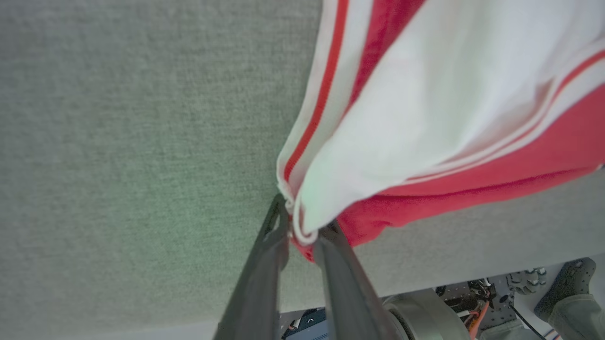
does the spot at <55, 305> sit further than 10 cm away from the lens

Yes.

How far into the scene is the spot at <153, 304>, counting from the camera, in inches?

5.6

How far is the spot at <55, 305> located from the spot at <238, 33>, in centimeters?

19.8

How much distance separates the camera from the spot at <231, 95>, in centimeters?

9.2

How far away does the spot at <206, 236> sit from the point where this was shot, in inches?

4.7

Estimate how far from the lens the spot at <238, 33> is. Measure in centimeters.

8.5

